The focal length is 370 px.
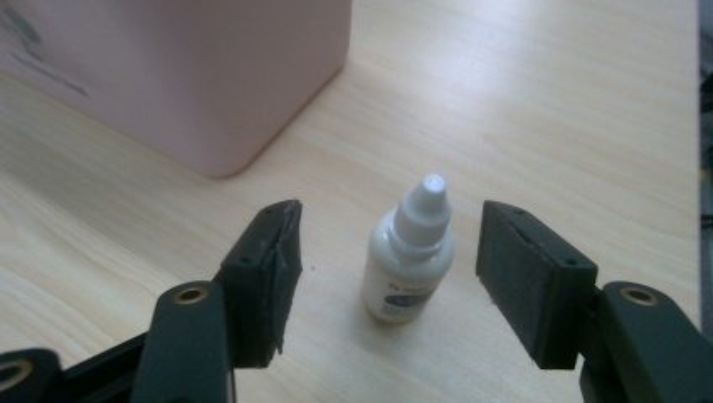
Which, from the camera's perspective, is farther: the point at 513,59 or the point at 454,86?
the point at 513,59

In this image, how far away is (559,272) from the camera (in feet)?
0.224

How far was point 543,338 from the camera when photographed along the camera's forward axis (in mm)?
73

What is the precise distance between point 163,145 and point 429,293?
15.9 centimetres

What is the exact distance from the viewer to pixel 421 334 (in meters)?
0.163

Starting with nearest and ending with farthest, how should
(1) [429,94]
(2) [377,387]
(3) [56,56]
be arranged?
1. (2) [377,387]
2. (3) [56,56]
3. (1) [429,94]

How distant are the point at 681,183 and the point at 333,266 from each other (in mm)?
218

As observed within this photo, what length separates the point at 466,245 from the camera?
7.46 inches

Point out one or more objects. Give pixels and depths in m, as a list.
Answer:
- small white dropper bottle [407, 252]: 0.116 m

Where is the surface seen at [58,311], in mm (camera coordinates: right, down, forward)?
(-132, 49, 160)

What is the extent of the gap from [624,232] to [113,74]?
26.8 cm

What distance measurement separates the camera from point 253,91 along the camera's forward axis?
0.179 m

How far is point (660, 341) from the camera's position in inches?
2.13

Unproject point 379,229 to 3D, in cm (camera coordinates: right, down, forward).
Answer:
(0.8, 1.0, 13.0)

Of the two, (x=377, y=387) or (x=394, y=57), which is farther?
(x=394, y=57)

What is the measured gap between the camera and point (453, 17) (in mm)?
311

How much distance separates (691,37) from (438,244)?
0.364m

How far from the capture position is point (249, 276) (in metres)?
0.068
